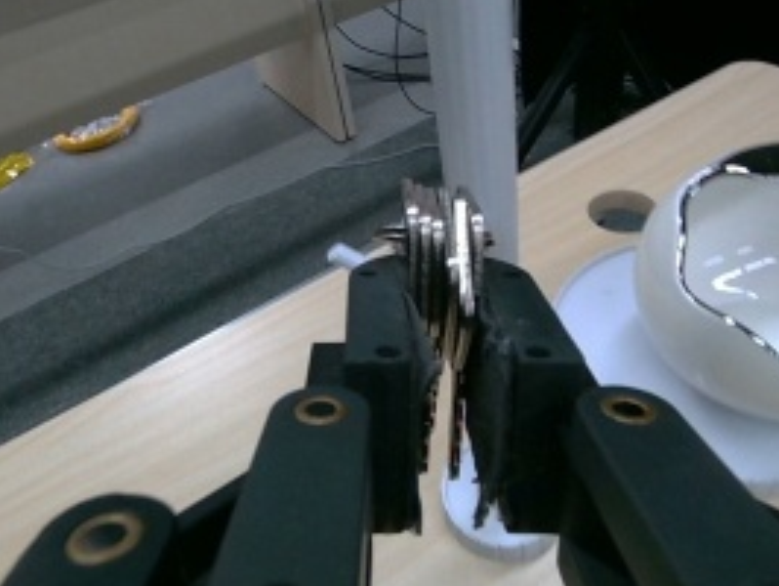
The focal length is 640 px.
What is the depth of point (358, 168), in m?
1.680
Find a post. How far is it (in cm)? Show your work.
Location: (472, 101)
Opposite edges: (435, 105), (514, 102)
Span in pixels = √((514 − 435)² + (105 − 102)²) = 79 px
Actual span ≈ 2.3 cm
Distance from the camera = focal length × actual span ÷ span in pixels = 640 × 2.3 ÷ 79 = 18.6 cm
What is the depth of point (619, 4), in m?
1.308
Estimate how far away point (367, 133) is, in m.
1.797
